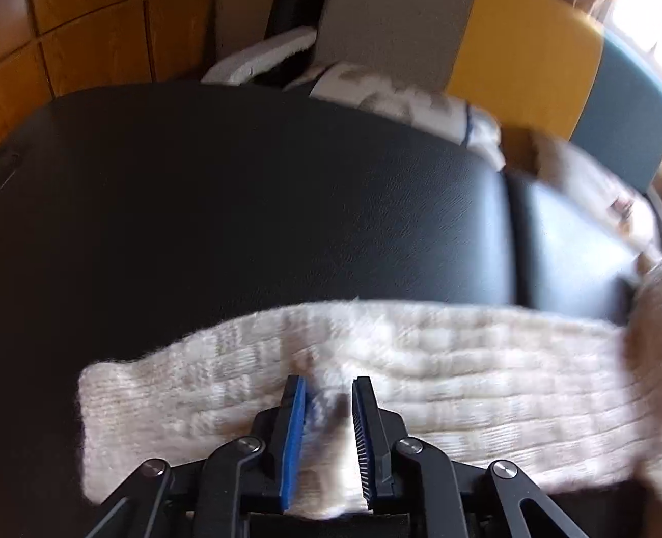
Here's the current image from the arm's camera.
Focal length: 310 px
Operator: Is the table at pixel (237, 210) less than 10 centimeters away from where the picture was taken? (Y/N)
Robot: N
Operator: What's the 3D distance the spot at pixel (240, 216) to the table at pixel (237, 210)?
Robot: approx. 0.7 centimeters
Operator: what is distance of the spot at pixel (390, 385) to the camera
Robot: approx. 13.4 centimeters
Operator: What's the camera's distance to the spot at pixel (102, 456)?
Robot: approx. 10.2 centimeters
Operator: Please estimate how far the spot at pixel (420, 310) lies from the spot at pixel (318, 64).
Robot: approx. 71.9 centimeters
Operator: Find the distance between the spot at pixel (318, 64) and the camera.
Robot: approx. 64.7 centimeters
Operator: Of the two, the spot at pixel (420, 310) and the spot at pixel (478, 535), which one is farther back?
Robot: the spot at pixel (420, 310)
